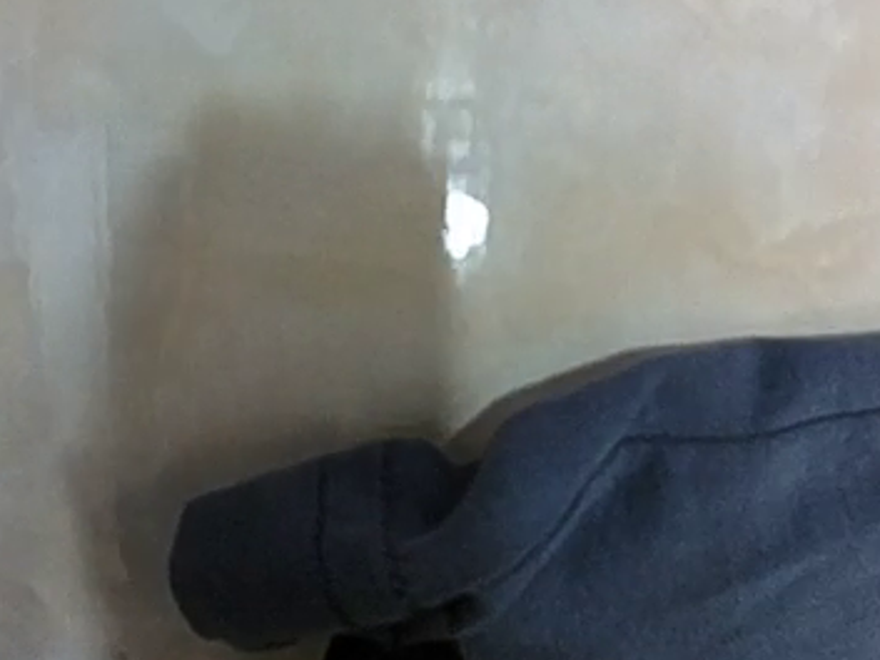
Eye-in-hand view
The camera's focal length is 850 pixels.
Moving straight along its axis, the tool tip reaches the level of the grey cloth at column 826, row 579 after 7 mm.
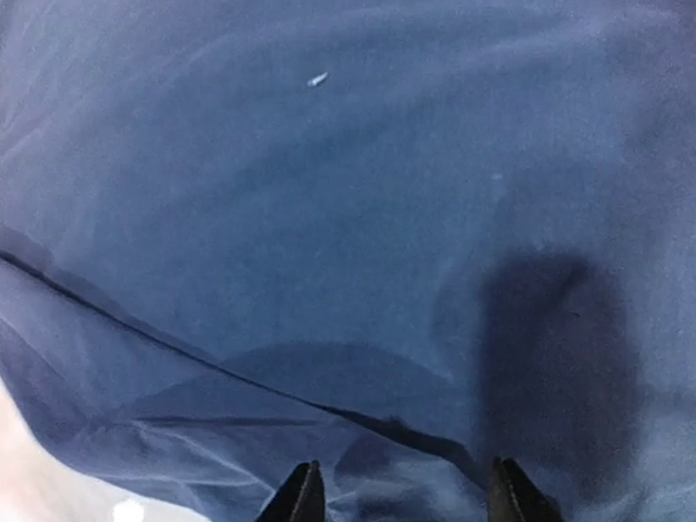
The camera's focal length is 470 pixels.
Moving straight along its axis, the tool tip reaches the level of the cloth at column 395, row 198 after 77 mm.
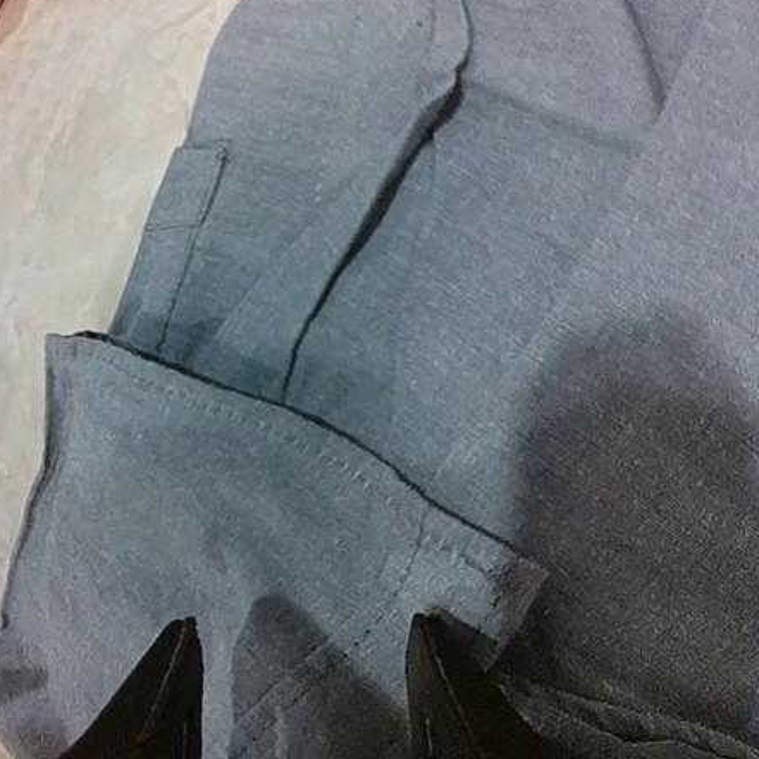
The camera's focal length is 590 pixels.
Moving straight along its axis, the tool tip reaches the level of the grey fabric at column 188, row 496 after 41 mm.
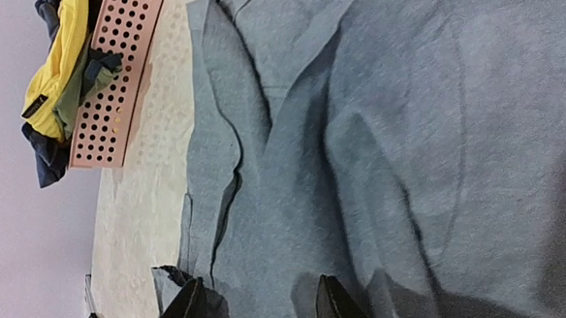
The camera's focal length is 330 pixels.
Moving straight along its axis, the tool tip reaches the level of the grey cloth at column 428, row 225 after 12 mm.
